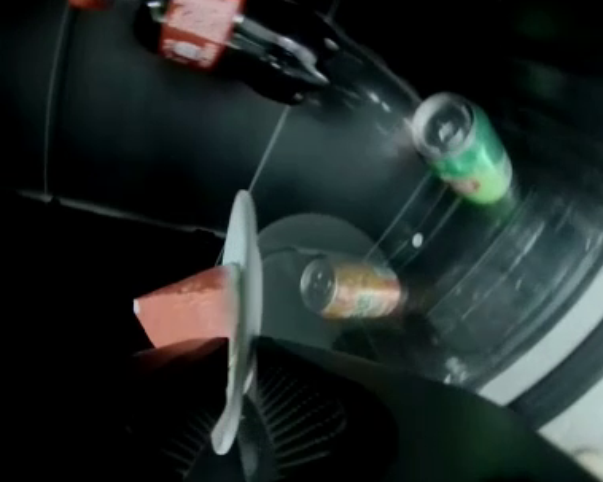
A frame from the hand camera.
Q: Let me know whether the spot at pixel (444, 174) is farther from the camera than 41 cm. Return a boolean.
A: false
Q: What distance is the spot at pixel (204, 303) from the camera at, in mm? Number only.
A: 120
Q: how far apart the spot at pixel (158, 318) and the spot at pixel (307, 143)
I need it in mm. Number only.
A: 208
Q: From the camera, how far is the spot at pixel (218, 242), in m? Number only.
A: 0.285
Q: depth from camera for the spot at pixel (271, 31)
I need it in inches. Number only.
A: 4.1
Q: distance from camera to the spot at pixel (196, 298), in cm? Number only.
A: 12.0
